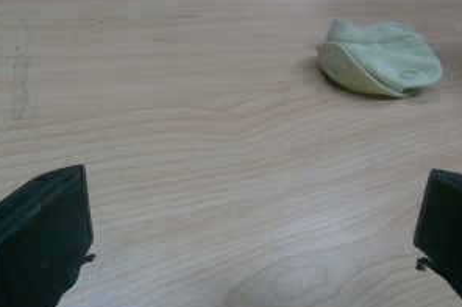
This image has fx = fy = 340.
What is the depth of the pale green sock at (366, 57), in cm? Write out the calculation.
True size ≈ 9.7 cm
Endpoints: (318, 54), (440, 62)
Apparent size = √((440 − 318)² + (62 − 54)²) = 122 px
Depth = focal length × true size / apparent size = 340 × 9.7 / 122 = 27.0 cm
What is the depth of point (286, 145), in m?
0.200
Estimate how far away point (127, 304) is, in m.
0.123
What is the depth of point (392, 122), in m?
0.230
